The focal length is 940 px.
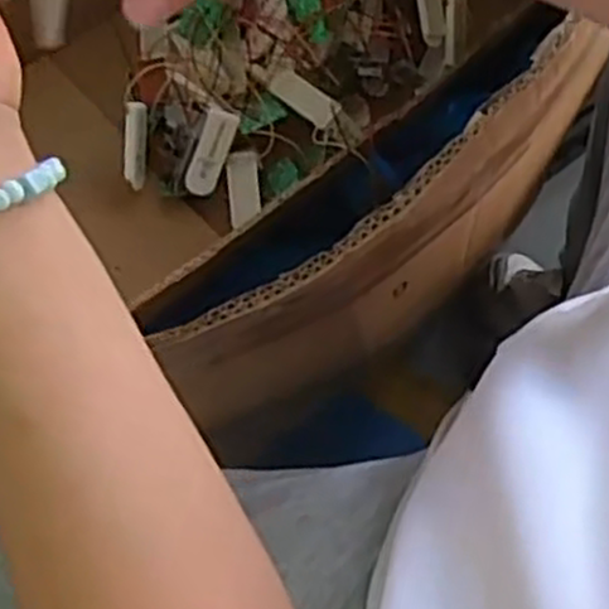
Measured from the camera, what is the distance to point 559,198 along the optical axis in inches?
44.28

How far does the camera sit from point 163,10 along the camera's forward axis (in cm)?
35.7

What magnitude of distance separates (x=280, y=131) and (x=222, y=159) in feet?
0.145

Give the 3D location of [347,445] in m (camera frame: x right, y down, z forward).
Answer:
(0.048, 0.152, 1.026)

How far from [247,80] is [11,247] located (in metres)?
0.413

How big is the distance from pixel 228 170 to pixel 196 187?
0.089 ft

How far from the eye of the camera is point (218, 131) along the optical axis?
2.103ft

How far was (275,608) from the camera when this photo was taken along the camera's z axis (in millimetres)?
340

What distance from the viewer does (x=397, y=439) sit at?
1.042m

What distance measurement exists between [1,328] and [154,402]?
0.058 meters

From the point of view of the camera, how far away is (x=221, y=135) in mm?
642

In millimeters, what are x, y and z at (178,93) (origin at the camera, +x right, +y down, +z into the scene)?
(-86, -147, 668)

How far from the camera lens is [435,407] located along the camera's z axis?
110.6 centimetres

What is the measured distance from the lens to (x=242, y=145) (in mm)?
662

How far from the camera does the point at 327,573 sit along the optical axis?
537mm

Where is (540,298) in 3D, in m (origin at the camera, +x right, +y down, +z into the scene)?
(0.266, -0.007, 1.040)
